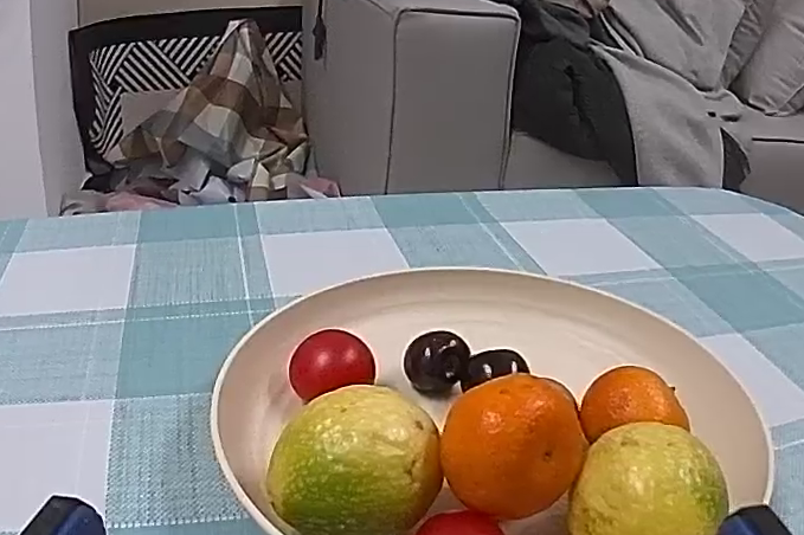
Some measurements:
Could a parallel gripper set to 10cm close around the large orange near (x=509, y=436)? Answer yes or no.
Answer:
yes
Camera distance of the smaller orange near (x=628, y=392)? A rough figure will do. Tell me briefly.
Answer:
That's 23cm.
Which is the more faraway one, the large orange near (x=509, y=436) or the cream plate? Tell me briefly.
Answer:
The cream plate sits farther back.
